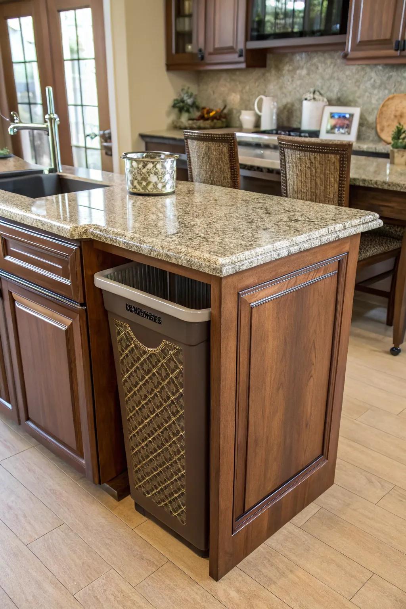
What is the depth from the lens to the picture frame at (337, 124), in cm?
391.4
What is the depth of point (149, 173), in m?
1.783
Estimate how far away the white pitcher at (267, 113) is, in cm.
435.2
